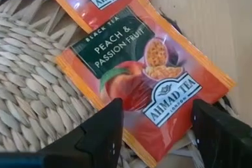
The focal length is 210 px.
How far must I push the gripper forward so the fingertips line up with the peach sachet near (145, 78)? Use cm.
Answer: 1.0
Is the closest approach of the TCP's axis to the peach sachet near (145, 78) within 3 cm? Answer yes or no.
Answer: Yes.
